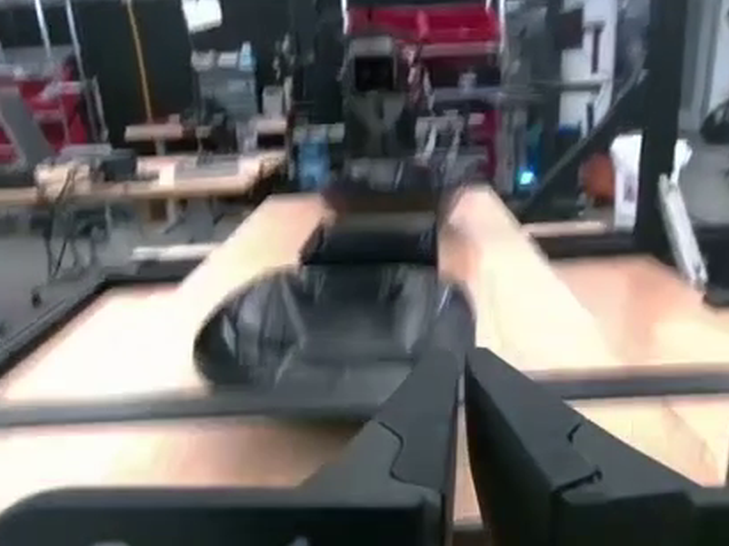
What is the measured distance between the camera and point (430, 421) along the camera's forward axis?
74mm

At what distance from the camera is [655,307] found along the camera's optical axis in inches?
23.16

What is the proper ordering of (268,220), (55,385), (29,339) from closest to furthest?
(268,220)
(55,385)
(29,339)

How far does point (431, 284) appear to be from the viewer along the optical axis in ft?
0.67

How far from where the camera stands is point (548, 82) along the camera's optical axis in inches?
157.99

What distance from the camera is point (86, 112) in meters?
4.21

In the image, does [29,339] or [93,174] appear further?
[93,174]

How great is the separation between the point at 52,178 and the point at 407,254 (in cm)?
218.3

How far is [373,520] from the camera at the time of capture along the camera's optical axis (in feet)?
0.11

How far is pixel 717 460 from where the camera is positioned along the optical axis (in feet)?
1.16

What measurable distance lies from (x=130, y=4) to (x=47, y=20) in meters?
0.56

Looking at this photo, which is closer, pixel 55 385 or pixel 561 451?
pixel 561 451

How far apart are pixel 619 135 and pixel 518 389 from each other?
0.79 m

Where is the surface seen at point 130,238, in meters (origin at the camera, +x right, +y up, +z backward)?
(-1.329, 0.197, -3.399)

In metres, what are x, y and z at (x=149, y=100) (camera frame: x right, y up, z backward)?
(-1.499, 1.217, -4.176)

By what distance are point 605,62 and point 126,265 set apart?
13.092 feet

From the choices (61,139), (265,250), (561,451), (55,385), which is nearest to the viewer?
(561,451)

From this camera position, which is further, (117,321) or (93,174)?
(93,174)

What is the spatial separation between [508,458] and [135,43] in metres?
4.60

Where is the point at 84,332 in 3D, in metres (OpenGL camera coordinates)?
(-0.297, -0.064, -0.636)

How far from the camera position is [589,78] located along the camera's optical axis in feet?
13.01

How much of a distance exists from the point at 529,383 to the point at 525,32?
439.3cm

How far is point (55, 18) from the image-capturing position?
4.02 metres
